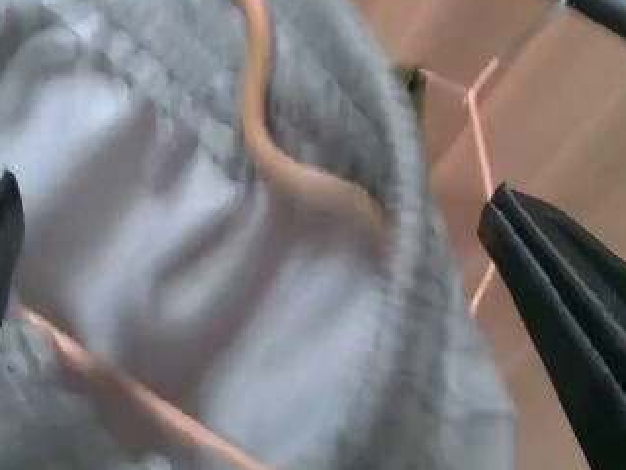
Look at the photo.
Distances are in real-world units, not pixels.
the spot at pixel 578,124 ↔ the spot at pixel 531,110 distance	43 millimeters
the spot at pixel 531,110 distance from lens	660 millimeters
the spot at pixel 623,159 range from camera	645 millimeters
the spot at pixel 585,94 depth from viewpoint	634 millimeters
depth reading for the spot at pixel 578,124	649 millimeters
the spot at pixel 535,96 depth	652 millimeters
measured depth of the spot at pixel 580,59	622 millimeters
